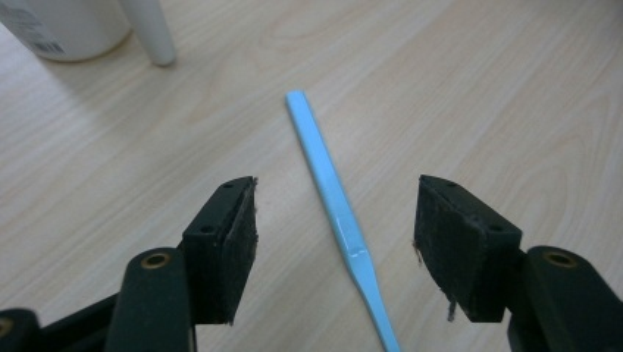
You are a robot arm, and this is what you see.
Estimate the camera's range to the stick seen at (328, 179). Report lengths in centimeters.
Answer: Roughly 17.2 centimeters from the viewpoint.
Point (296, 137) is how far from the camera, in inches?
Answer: Looks like 7.3 inches.
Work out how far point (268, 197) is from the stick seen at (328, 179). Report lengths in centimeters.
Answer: approx 3.3 centimeters
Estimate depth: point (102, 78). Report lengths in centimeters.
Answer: That's 19.6 centimeters.
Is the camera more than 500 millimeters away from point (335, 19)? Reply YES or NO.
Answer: NO.
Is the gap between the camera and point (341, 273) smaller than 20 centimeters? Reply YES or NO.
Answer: YES.
